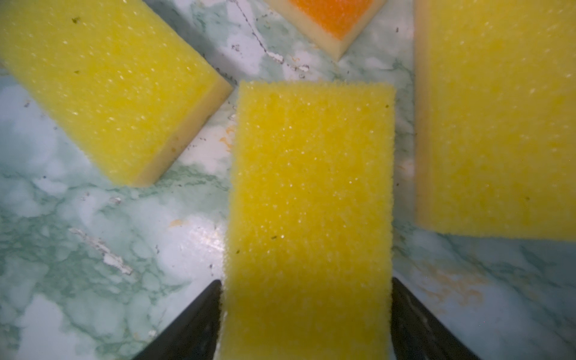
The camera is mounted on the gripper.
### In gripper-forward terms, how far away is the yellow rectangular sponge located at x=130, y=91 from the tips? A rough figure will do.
about 0.04m

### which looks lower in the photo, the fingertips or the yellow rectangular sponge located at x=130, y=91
the fingertips

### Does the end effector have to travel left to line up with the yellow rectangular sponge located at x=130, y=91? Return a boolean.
true

